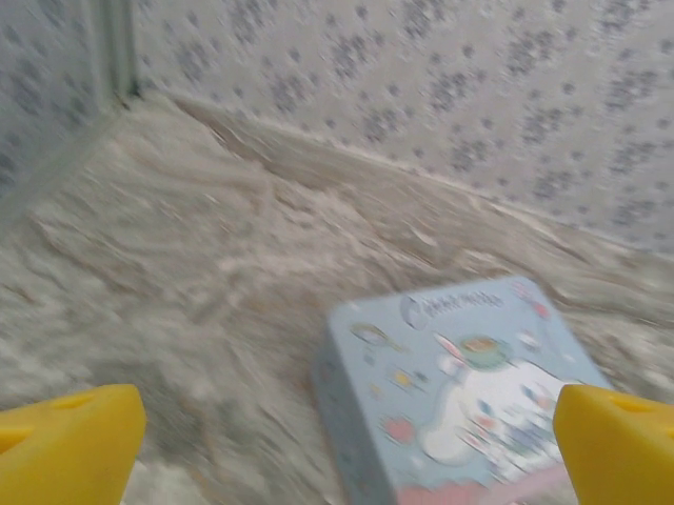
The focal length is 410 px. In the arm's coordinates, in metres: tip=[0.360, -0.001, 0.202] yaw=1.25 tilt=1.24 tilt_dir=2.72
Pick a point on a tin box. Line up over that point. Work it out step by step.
Tin box: pixel (463, 389)
Going straight down, the gripper lands: below the image
Error right in the image ≈ 0.101 m
Error up in the image ≈ 0.069 m
Image right, in the arm's axes = (cos(yaw), sin(yaw)) = (cos(1.25), sin(1.25)) = (0.315, 0.949)
Image up, in the arm's axes = (-sin(yaw), cos(yaw)) = (-0.949, 0.315)
Move = error right × image right + error up × image up = 0.101 × (0.315, 0.949) + 0.069 × (-0.949, 0.315) = (-0.034, 0.118) m
Goal = tip + move = (0.360, -0.001) + (-0.034, 0.118) = (0.326, 0.117) m
Length of the move = √((-0.034)² + 0.118²) = 0.123 m
Lined up to begin with (within 0.02 m)? 0.123 ≥ 0.02, so no
